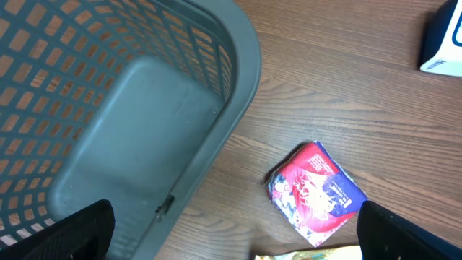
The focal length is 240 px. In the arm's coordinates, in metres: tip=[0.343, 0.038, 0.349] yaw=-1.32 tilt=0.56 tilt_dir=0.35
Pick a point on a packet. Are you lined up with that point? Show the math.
Packet: pixel (315, 194)
Spot straight below the gripper: (242, 167)
Error right in the image ≈ 0.118 m
Error up in the image ≈ -0.039 m
Image right, in the arm's axes = (cos(yaw), sin(yaw)) = (cos(-1.32), sin(-1.32)) = (0.248, -0.969)
Image up, in the arm's axes = (-sin(yaw), cos(yaw)) = (0.969, 0.248)
Move = error right × image right + error up × image up = 0.118 × (0.248, -0.969) + (-0.039) × (0.969, 0.248) = (-0.009, -0.124) m
Goal = tip + move = (0.343, 0.038) + (-0.009, -0.124) = (0.334, -0.086) m
Length of the move = √((-0.009)² + (-0.124)²) = 0.124 m
Lined up (within 0.02 m)? 0.124 ≥ 0.02, so no
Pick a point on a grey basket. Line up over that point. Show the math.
Grey basket: pixel (131, 72)
Spot straight below the gripper: (242, 167)
Error right in the image ≈ -0.218 m
Error up in the image ≈ 0.182 m
Image right, in the arm's axes = (cos(yaw), sin(yaw)) = (cos(-1.32), sin(-1.32)) = (0.248, -0.969)
Image up, in the arm's axes = (-sin(yaw), cos(yaw)) = (0.969, 0.248)
Move = error right × image right + error up × image up = -0.218 × (0.248, -0.969) + 0.182 × (0.969, 0.248) = (0.122, 0.256) m
Goal = tip + move = (0.343, 0.038) + (0.122, 0.256) = (0.465, 0.294) m
Length of the move = √(0.122² + 0.256²) = 0.284 m
Lined up already (within 0.02 m)? 0.284 ≥ 0.02, so no
